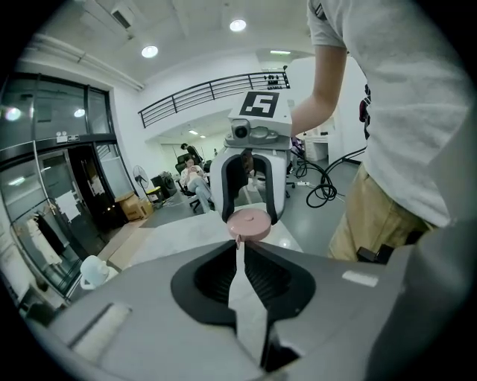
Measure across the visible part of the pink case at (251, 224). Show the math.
Physical size ≈ 4.6 cm
Edge pixels: (227, 225), (270, 224)
Size in pixels = sqrt((270 - 227)^2 + (225 - 224)^2) = 43 px
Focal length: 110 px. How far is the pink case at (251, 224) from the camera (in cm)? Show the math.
Depth = focal length * physical size / size in pixels = 110 * 4.6 / 43 = 11.8 cm
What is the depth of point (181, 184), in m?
2.149
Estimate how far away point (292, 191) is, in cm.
191.4
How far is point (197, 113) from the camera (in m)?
3.497
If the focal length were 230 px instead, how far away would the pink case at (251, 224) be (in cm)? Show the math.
Depth = focal length * physical size / size in pixels = 230 * 4.6 / 43 = 24.6 cm
